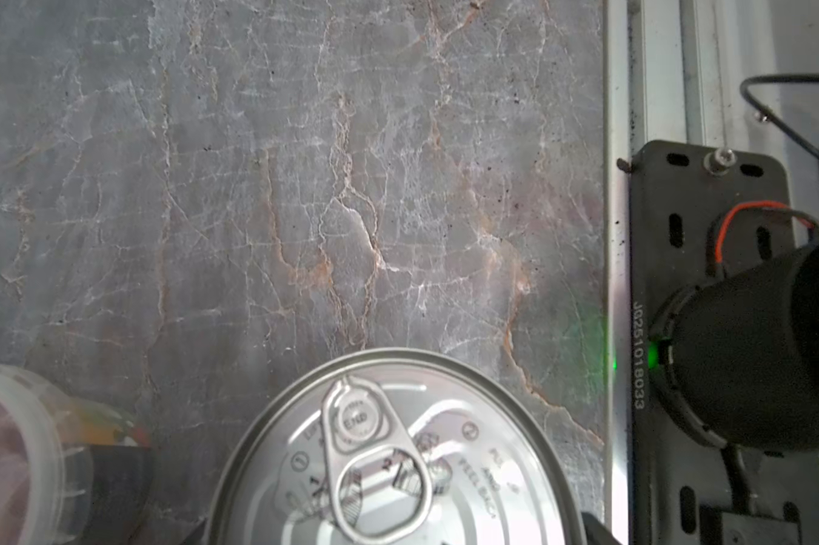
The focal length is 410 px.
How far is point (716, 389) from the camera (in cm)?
14.1
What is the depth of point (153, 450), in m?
0.17
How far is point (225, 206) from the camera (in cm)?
19.2
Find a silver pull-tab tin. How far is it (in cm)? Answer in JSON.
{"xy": [389, 524], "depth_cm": 7.6}
